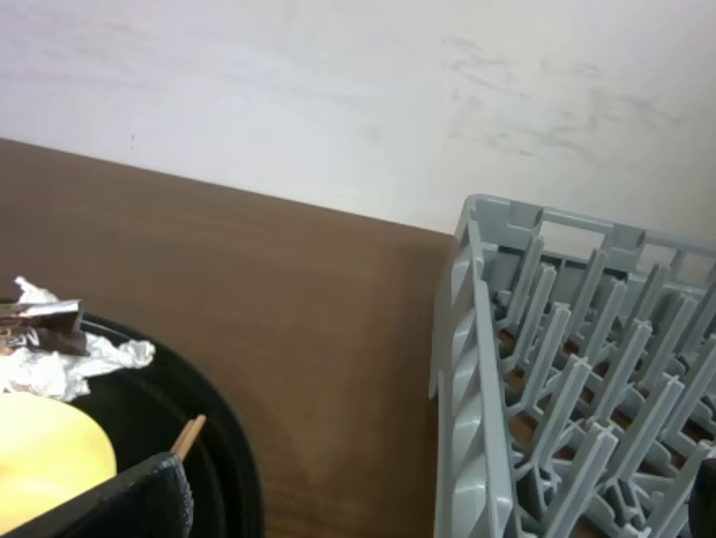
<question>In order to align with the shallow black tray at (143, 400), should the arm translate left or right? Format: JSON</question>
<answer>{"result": "left"}</answer>
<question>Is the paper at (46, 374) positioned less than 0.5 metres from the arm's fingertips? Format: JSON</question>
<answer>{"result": true}</answer>
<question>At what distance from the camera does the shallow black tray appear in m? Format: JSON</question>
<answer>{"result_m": 0.308}</answer>
